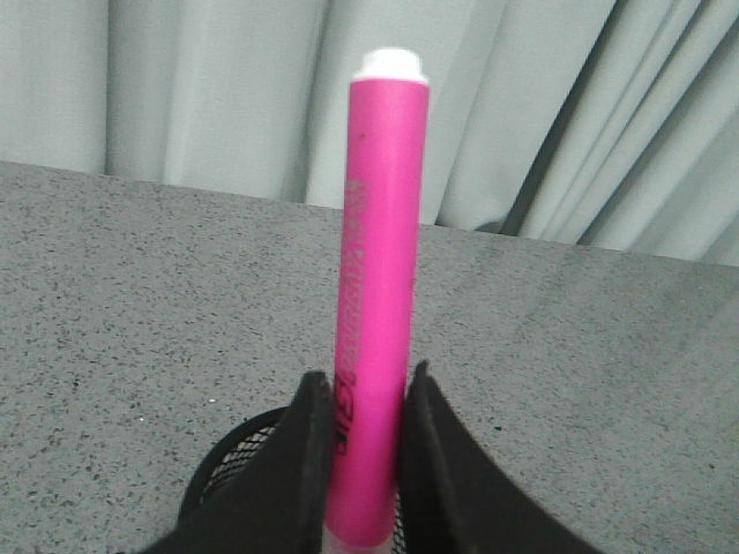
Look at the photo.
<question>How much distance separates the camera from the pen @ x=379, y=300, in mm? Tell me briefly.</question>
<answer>Relative to the camera, the pen @ x=379, y=300 sits at a depth of 97 millimeters.</answer>
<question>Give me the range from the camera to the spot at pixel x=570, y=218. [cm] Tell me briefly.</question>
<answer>The estimated depth of the spot at pixel x=570, y=218 from the camera is 60.6 centimeters.</answer>
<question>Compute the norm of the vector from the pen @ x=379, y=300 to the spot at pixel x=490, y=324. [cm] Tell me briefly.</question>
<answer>The spot at pixel x=490, y=324 lies at a distance from the pen @ x=379, y=300 of about 35.8 centimeters.</answer>
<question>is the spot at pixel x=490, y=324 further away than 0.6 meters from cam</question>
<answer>No.</answer>
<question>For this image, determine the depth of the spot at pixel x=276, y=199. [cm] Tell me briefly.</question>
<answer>The spot at pixel x=276, y=199 appears at a camera distance of 47.3 centimeters.</answer>
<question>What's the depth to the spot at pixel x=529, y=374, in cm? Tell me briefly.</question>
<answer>Measured from the camera, the spot at pixel x=529, y=374 is 41.1 centimeters away.</answer>
